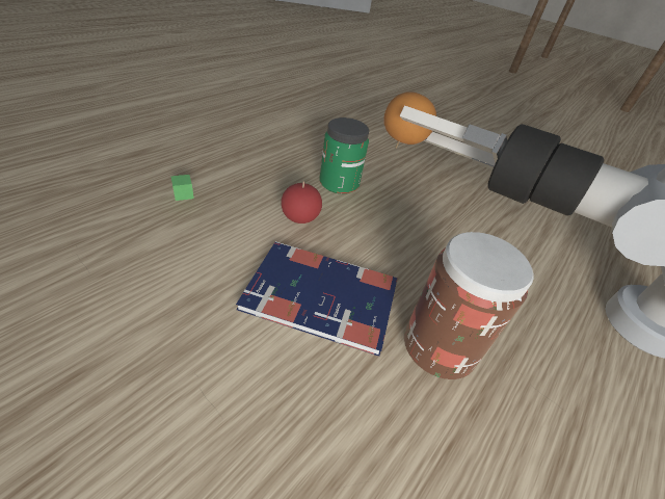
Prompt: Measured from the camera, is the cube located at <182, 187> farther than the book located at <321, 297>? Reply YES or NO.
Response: YES.

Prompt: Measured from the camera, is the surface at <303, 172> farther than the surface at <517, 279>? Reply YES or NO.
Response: YES.

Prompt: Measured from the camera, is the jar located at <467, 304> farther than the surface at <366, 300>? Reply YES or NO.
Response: NO.

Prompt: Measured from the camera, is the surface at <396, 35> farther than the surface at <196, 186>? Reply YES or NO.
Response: YES.

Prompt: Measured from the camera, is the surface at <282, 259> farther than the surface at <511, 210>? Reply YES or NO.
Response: NO.

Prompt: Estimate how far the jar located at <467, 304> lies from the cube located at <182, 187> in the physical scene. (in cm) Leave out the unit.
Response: 45

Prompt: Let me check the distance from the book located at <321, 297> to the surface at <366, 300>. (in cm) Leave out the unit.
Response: 6

